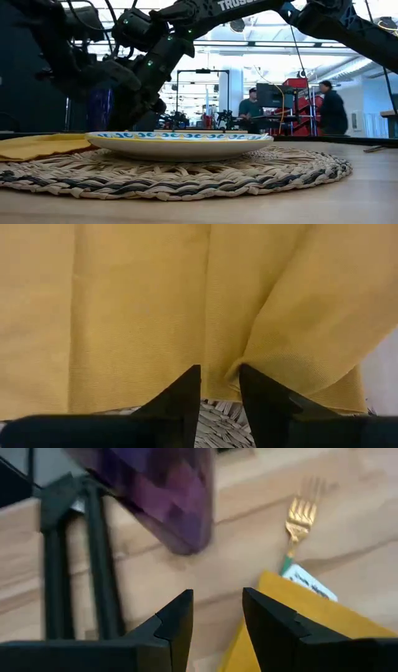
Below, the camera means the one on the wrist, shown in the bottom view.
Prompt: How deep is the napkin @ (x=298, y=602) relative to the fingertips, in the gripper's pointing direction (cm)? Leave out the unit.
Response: 6.2

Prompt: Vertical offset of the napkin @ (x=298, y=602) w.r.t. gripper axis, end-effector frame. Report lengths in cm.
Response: down: 4.1

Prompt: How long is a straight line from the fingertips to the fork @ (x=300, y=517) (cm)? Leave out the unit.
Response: 16.4

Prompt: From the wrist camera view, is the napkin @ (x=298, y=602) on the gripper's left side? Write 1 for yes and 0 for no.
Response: 0

